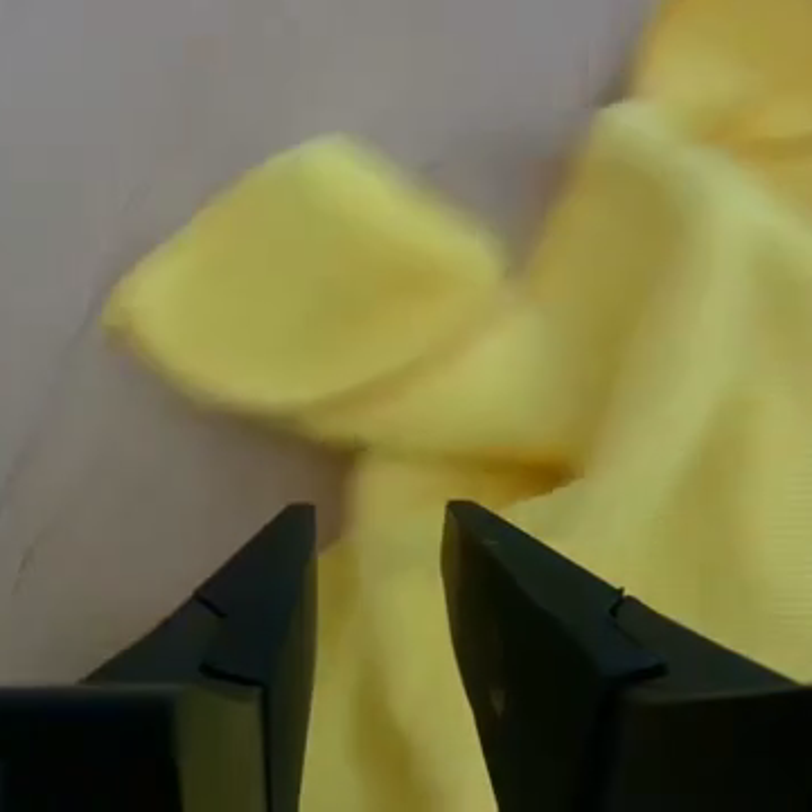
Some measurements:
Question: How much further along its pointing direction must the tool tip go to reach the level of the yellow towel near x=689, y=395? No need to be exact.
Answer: 5 centimetres

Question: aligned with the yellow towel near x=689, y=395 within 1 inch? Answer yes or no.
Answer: No

